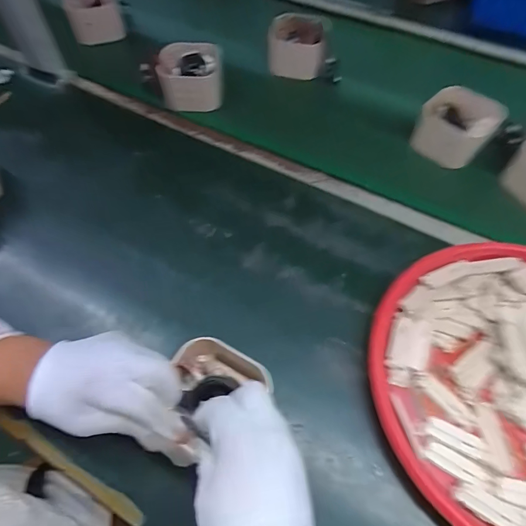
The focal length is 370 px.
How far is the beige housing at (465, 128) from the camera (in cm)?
51.8
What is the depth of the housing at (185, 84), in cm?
57.3
